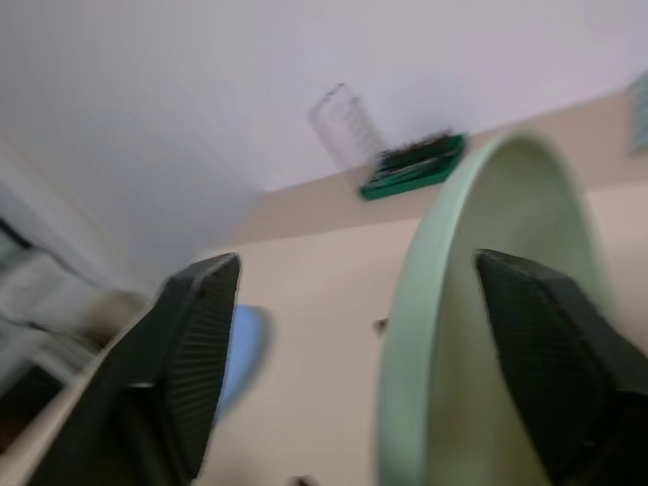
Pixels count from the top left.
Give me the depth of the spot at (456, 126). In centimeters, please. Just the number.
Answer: 60.0
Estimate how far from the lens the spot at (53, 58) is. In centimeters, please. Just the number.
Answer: 89.8
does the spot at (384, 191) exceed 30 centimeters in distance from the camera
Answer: Yes
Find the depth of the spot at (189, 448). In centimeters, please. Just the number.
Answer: 6.6
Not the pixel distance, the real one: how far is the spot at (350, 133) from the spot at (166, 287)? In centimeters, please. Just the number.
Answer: 61.9
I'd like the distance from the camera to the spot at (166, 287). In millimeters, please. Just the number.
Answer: 75
